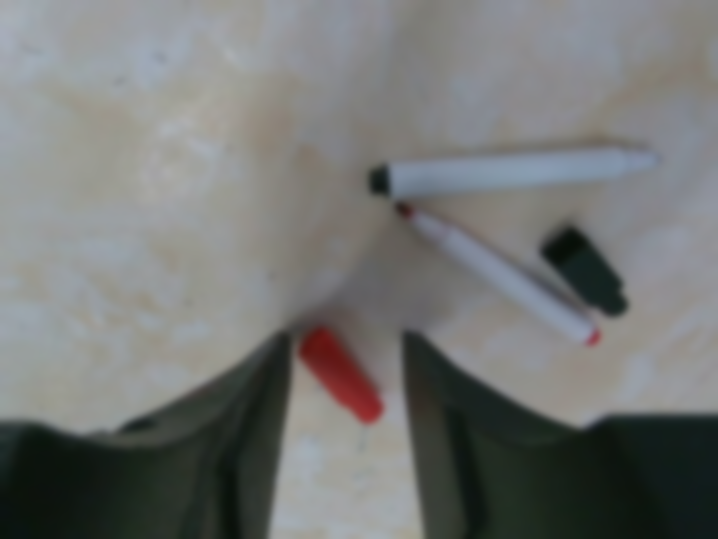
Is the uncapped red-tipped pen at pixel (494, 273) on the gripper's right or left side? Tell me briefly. I'm going with right.
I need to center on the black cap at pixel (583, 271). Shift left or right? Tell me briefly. Looks like right.
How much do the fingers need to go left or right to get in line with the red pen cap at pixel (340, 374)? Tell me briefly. Around 3 millimeters to the left.
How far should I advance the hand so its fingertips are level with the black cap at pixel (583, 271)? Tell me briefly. The black cap at pixel (583, 271): 7 millimeters.
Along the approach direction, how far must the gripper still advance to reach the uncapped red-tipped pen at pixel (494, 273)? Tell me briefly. Around 8 millimeters to go.
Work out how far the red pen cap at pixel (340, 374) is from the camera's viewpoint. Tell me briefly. It's 150 millimeters away.
